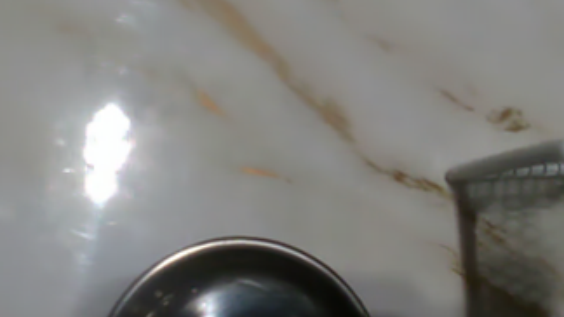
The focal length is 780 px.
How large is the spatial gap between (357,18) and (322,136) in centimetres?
3.7

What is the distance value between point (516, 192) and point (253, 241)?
83 millimetres

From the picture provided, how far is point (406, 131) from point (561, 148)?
63 millimetres

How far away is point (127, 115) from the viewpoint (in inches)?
8.59

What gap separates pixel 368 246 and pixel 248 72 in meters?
0.061

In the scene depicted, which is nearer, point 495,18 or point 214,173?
point 214,173

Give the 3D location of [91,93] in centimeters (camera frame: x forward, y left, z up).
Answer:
(21.7, 5.3, 1.8)

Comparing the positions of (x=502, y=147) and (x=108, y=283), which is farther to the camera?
(x=502, y=147)

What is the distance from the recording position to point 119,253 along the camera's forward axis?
214mm

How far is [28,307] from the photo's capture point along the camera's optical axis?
0.681ft

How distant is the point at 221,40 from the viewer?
8.90 inches

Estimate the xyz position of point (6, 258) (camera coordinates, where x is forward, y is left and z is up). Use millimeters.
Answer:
(208, 75, -27)

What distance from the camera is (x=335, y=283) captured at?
0.207m

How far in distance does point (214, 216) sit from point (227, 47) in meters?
0.049

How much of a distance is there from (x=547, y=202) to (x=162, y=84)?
0.118 m

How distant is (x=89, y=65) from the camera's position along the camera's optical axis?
21.8cm

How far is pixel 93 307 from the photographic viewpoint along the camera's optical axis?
21.1 cm

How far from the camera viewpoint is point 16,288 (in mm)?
207

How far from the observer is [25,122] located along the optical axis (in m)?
0.212

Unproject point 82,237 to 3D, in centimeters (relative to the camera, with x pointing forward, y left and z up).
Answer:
(21.2, 5.5, -2.2)
